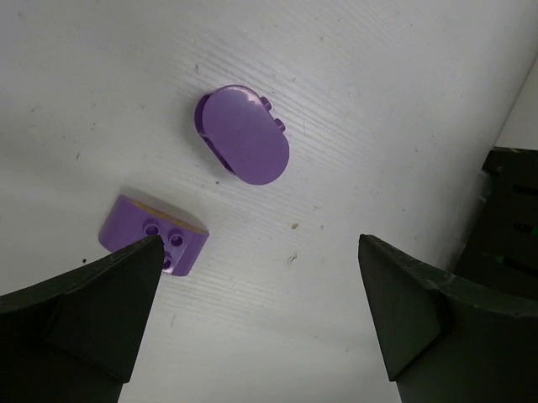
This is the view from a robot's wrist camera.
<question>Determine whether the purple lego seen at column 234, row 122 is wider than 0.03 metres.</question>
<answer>yes</answer>
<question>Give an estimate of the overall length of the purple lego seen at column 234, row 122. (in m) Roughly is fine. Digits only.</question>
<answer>0.06</answer>
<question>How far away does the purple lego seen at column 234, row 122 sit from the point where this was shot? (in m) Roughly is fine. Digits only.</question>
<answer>0.19</answer>
